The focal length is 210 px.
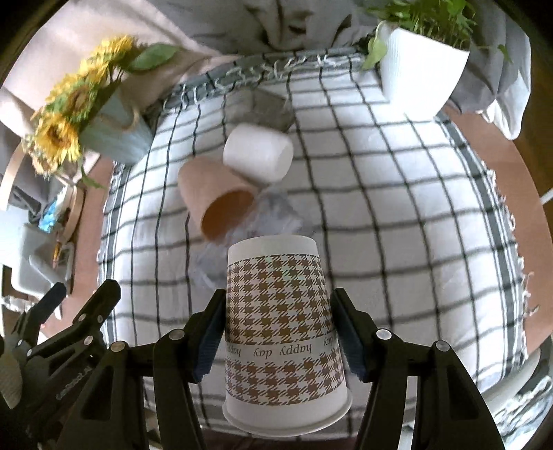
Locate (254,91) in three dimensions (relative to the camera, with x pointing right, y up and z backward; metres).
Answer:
(-0.039, 0.225, -0.271)

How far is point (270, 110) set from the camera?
0.25 meters

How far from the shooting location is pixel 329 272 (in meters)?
0.22

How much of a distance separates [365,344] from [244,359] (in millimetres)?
51

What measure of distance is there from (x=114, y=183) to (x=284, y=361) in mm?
506

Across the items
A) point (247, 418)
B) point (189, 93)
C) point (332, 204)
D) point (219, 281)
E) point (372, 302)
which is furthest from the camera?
point (189, 93)

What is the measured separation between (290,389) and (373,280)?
169 mm

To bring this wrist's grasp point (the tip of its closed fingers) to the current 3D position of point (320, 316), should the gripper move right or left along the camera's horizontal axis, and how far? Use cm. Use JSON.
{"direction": "right", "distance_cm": 1.7}

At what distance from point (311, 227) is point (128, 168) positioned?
1.378ft

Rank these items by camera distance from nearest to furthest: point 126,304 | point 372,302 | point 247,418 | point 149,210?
1. point 247,418
2. point 372,302
3. point 126,304
4. point 149,210

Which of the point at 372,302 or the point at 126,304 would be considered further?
the point at 126,304

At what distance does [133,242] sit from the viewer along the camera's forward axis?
296mm

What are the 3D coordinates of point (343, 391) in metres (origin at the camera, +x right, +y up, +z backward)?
(0.032, -0.076, -0.082)

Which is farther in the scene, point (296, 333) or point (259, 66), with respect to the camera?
point (259, 66)

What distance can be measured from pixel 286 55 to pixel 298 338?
460 millimetres

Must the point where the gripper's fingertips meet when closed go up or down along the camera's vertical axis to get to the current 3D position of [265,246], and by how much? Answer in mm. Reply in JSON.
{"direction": "up", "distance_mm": 32}

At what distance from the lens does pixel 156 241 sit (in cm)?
28.5

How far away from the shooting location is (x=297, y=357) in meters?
0.08

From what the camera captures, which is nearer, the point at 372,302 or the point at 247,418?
the point at 247,418

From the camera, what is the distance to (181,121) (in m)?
0.37

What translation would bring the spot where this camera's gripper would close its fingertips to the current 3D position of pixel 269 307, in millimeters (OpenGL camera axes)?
(-5, 7, 42)

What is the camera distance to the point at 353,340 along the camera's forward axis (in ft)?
0.25

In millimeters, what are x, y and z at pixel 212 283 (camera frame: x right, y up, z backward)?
(-61, -41, -183)

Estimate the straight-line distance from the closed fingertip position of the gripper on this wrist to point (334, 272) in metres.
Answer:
0.11

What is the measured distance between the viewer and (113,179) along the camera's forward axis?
37.2 centimetres

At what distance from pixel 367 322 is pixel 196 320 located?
7.5 centimetres

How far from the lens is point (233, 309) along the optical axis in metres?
0.09
